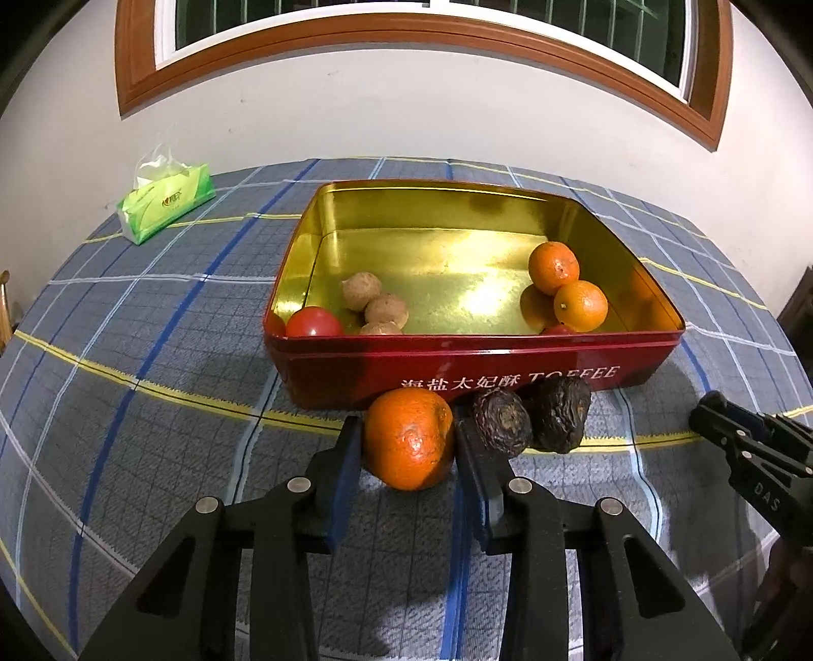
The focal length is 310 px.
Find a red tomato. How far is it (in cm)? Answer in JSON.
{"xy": [309, 322], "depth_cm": 14.8}
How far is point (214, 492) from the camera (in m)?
0.12
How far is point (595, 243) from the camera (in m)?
0.23
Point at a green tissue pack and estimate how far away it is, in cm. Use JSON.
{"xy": [170, 189], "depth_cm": 27.4}
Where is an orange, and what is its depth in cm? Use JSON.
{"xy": [407, 425], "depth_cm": 10.6}
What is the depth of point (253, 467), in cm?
12.7
